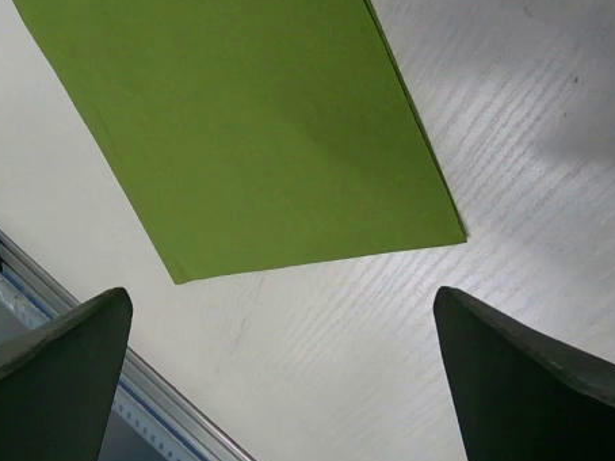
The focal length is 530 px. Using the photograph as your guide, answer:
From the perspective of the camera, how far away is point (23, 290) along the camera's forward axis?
499mm

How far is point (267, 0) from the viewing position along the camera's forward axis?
7.76 inches

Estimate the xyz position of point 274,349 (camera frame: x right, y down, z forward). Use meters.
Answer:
(-0.020, 0.071, 0.313)

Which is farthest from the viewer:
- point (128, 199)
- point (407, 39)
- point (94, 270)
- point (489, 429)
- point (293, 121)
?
point (94, 270)

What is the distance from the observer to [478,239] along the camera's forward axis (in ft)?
0.658

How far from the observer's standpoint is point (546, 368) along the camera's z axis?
3.54 inches

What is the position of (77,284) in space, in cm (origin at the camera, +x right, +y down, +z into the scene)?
(-18.9, 4.4, 42.5)

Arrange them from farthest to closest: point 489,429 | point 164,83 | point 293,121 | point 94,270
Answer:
point 94,270 > point 164,83 > point 293,121 > point 489,429

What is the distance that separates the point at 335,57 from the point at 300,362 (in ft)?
0.587

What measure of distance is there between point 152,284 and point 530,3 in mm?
282

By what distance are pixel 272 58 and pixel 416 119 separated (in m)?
0.063

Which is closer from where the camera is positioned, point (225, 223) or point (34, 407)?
point (34, 407)

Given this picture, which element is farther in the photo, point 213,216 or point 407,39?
point 213,216

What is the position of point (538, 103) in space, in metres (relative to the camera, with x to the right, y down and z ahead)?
(0.071, -0.039, 0.166)

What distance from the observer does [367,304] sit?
250 millimetres

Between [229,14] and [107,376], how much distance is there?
148 mm

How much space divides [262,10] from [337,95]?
4.3cm

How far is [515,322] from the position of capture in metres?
0.116

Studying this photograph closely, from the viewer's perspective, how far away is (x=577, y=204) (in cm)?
17.4

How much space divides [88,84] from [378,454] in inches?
10.48

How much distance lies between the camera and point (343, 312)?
10.33 inches

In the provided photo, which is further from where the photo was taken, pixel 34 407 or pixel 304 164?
pixel 304 164

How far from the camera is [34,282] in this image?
0.475m
